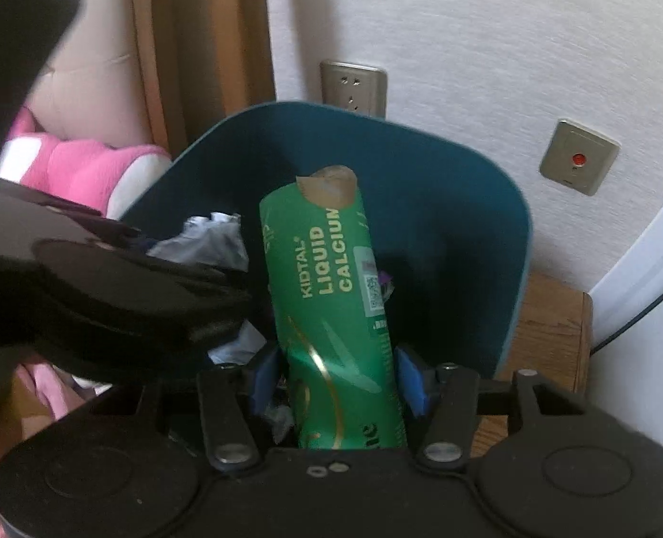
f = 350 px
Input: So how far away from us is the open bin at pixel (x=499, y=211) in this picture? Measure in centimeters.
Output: about 20.2 cm
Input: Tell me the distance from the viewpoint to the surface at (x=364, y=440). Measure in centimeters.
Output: about 11.1 cm
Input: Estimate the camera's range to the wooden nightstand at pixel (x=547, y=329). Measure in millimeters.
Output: about 426 mm
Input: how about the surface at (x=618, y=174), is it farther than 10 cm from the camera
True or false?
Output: true
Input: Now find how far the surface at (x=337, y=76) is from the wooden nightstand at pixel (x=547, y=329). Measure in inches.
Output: about 16.9 in
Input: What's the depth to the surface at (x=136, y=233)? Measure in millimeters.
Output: about 154 mm
